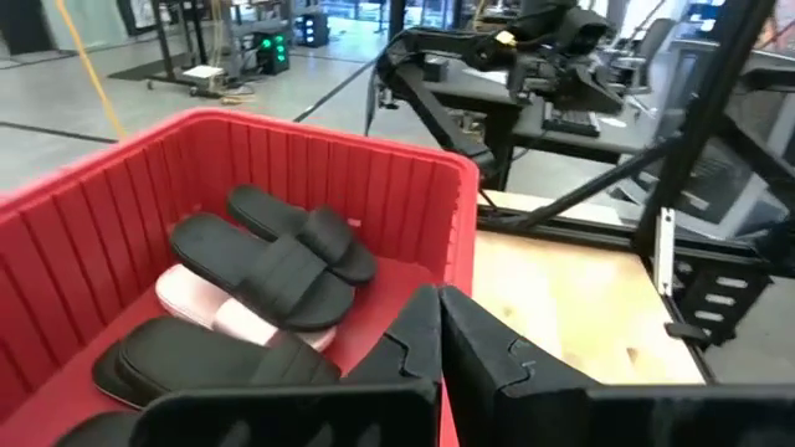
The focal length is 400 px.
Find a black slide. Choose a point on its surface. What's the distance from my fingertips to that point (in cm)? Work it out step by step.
Where the fingertips would meet: at (438, 298), depth ≈ 11.0 cm
Black slide: at (271, 273), depth ≈ 46.9 cm
Forward = object depth - fingertip depth = 46.9 - 11.0 = 35.9 cm
Right of the fingertips ≈ -16.1 cm
Down from the fingertips ≈ 3.5 cm
Distance = √(forward² + right² + down²) = √(35.9² + (-16.1)² + 3.5²) = 39.5 cm
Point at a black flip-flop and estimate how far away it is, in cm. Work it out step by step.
Pixel: (172, 355)
Edge pixels: (93, 369), (304, 343)
Size in pixels = √((304 - 93)² + (369 - 343)²) = 213 px
True size ≈ 22.8 cm
Depth = focal length × true size / size in pixels = 400 × 22.8 / 213 = 42.8 cm
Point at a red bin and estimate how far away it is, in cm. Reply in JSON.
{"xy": [87, 224], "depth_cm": 44.9}
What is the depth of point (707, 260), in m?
0.768
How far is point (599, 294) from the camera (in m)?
0.684
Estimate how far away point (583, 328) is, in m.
0.611
